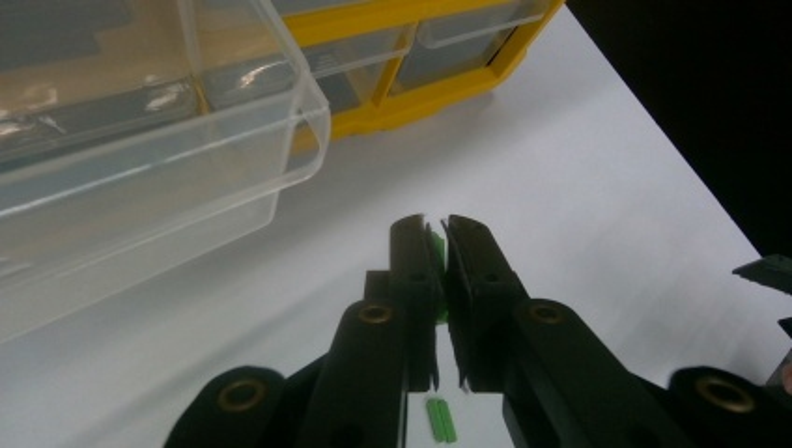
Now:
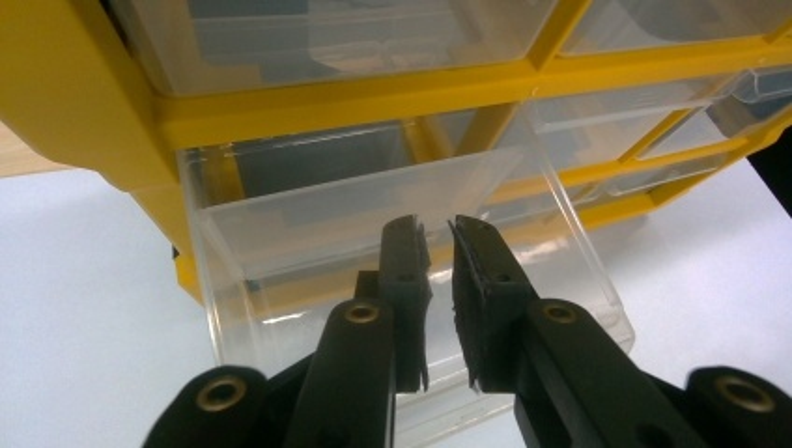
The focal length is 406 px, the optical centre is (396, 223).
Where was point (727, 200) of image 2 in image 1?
[569, 72]
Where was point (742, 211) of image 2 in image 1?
[583, 81]
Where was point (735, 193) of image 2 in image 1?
[575, 64]
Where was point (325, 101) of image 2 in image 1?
out of view
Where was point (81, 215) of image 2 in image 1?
out of view
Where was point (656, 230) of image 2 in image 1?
[504, 108]
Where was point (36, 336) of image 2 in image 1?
out of view
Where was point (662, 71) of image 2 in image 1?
out of view
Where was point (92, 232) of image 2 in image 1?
out of view
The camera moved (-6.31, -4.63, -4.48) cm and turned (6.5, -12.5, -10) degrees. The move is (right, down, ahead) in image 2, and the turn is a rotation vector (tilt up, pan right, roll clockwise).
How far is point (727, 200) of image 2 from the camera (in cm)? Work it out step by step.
Same point in image 1: (569, 72)
Lens distortion: small
Corrected for the turn = (569, 72) rotated by (-6.5, 12.5, 10) degrees = (701, 149)
Disparity in y = 149 − 200 = -51 px
Pixels from centre = 149 − 223 = -74 px
Depth = (focal length × move down − pixels from centre × move ahead) ÷ disparity = (406 × (-4.63) − (-74) × (-4.48)) ÷ (-51) = (-1879.78 − 331.52) ÷ (-51) = -2211.3 ÷ (-51) = 43.4 cm
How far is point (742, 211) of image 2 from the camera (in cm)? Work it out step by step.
Same point in image 1: (583, 81)
Lens distortion: small
Corrected for the turn = (583, 81) rotated by (-6.5, 12.5, 10) degrees = (718, 161)
Disparity in y = 161 − 211 = -50 px
Pixels from centre = 161 − 223 = -62 px
Depth = (focal length × move down − pixels from centre × move ahead) ÷ disparity = (406 × (-4.63) − (-62) × (-4.48)) ÷ (-50) = (-1879.78 − 277.76) ÷ (-50) = -2157.54 ÷ (-50) = 43.2 cm
